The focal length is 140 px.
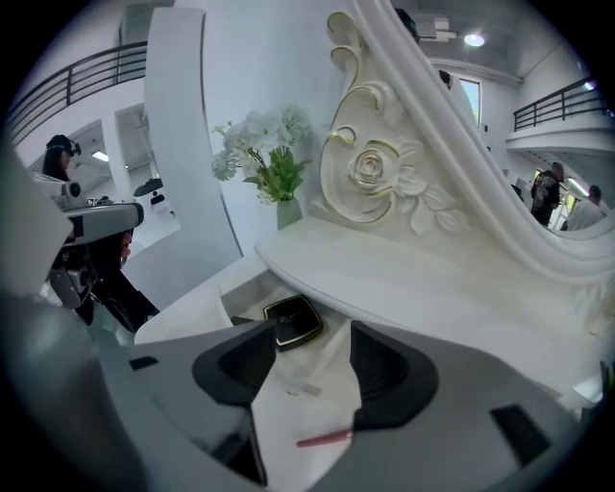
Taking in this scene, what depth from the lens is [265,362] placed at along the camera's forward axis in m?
0.088

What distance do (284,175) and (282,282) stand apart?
172 mm

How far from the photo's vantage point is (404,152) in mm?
128

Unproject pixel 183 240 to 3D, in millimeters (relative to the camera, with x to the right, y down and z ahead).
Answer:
(-604, -39, 568)

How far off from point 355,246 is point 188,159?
29.50 inches

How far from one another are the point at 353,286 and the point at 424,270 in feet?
0.316

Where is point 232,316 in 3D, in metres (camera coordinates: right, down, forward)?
(-0.111, 0.098, 0.185)

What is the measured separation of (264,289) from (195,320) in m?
0.147

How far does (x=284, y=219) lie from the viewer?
0.904 feet

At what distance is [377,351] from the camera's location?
0.235 ft

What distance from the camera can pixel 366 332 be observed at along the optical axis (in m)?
0.085

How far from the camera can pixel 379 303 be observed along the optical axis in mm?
121

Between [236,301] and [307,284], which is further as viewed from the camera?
[236,301]

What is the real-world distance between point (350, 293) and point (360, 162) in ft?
0.488

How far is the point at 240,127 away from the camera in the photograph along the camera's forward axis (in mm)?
137

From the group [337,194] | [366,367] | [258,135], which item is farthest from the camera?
[337,194]

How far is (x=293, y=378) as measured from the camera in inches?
5.33

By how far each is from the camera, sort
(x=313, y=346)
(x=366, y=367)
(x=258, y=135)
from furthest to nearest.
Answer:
(x=313, y=346), (x=258, y=135), (x=366, y=367)

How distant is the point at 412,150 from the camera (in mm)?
122

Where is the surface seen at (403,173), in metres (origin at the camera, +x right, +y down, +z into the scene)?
(0.112, -0.090, 0.143)

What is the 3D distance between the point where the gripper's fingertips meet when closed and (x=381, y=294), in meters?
0.081

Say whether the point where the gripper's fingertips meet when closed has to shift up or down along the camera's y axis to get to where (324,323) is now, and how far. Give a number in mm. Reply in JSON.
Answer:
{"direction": "down", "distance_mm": 48}

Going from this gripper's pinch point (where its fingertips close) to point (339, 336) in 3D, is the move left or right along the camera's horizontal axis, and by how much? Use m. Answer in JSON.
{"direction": "right", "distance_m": 0.037}

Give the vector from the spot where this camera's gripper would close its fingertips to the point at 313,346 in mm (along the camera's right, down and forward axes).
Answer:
(13, 69, 55)

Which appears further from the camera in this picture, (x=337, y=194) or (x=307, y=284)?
(x=337, y=194)

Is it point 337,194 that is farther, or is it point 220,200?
point 220,200

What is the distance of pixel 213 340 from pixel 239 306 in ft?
0.446
